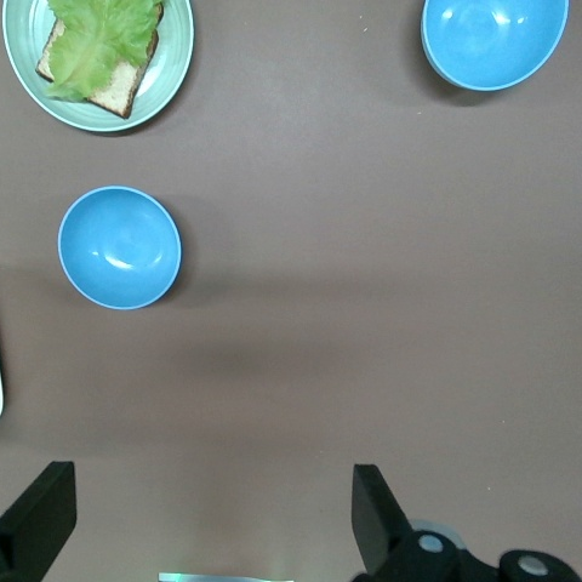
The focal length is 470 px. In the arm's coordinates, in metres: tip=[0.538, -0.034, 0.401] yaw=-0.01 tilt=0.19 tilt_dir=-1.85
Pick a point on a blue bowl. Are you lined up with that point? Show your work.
Blue bowl: at (119, 239)
Going straight down, the gripper lands at: (254, 256)
Gap right in the image ≈ -0.159 m
Gap up in the image ≈ 0.024 m
Image right, in the arm's axes = (cos(yaw), sin(yaw)) = (cos(-0.01), sin(-0.01)) = (1.000, -0.010)
Image up, in the arm's axes = (-sin(yaw), cos(yaw)) = (0.010, 1.000)
Move = gap right × image right + gap up × image up = -0.159 × (1.000, -0.010) + 0.024 × (0.010, 1.000) = (-0.159, 0.026) m
Goal = tip + move = (0.538, -0.034) + (-0.159, 0.026) = (0.379, -0.008) m
Length of the move = √((-0.159)² + 0.026²) = 0.161 m
Lined up (within 0.02 m)? 0.161 ≥ 0.02, so no
